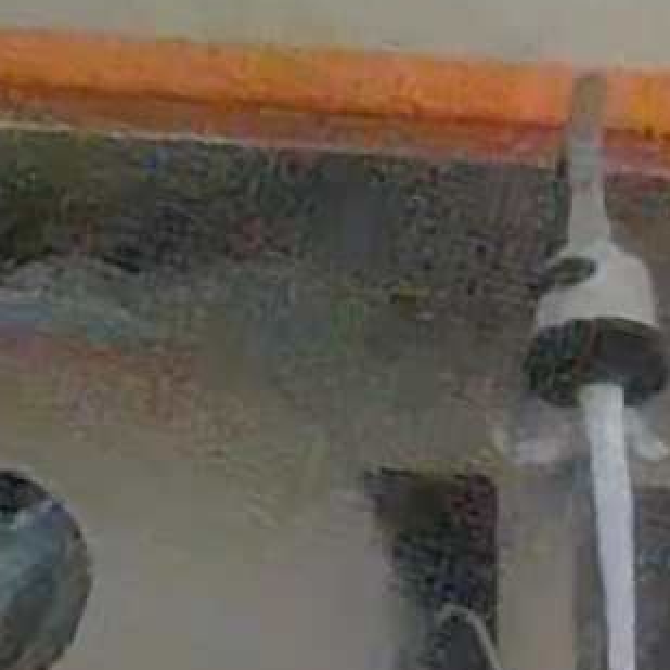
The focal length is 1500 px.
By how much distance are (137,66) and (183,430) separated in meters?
0.212

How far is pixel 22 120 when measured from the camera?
0.882 metres

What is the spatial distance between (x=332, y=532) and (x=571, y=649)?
147mm

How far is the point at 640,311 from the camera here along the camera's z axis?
1.731ft

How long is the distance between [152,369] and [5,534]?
205mm

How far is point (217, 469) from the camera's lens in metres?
0.851

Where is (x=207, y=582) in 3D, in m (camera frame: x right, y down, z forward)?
(-0.069, 0.134, 0.829)

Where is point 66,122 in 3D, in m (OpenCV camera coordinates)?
(-0.156, -0.124, 0.885)

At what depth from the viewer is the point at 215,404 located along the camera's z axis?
86.3 cm

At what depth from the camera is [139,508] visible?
84.8cm

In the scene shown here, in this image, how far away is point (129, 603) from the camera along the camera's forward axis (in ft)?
2.728

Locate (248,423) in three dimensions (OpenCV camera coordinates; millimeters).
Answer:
(-49, 50, 857)

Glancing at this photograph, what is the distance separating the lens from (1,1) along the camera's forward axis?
86.1 cm

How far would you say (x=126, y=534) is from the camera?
84.4cm

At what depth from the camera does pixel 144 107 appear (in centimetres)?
88.3

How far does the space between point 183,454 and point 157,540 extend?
5.0cm

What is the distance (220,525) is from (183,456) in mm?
46
